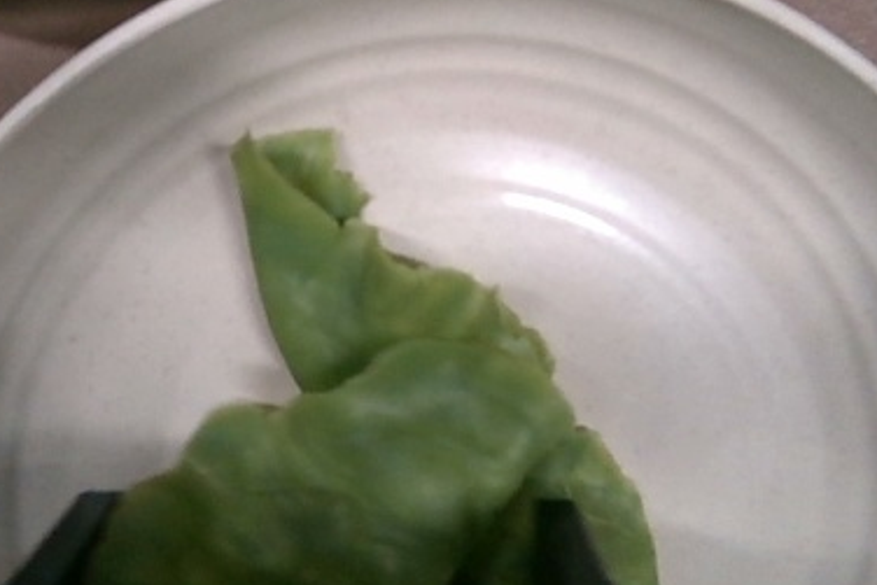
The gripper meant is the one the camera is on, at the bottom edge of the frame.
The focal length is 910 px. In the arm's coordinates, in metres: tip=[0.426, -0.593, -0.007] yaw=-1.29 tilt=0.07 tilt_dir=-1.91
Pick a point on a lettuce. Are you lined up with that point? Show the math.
Lettuce: at (379, 560)
Where the gripper would land: (328, 559)
Gap right in the image ≈ 0.008 m
Gap up in the image ≈ 0.014 m
Image right, in the arm's axes = (cos(yaw), sin(yaw)) = (cos(-1.29), sin(-1.29)) = (0.277, -0.961)
Image up, in the arm's axes = (-sin(yaw), cos(yaw)) = (0.961, 0.277)
Move = gap right · image right + gap up · image up = 0.008 · (0.277, -0.961) + 0.014 · (0.961, 0.277) = (0.016, -0.004) m
Target = tip + move = (0.426, -0.593) + (0.016, -0.004) = (0.442, -0.597) m
Length of the move = √(0.016² + (-0.004)²) = 0.016 m
Lined up (within 0.02 m)? 0.016 < 0.02, so yes
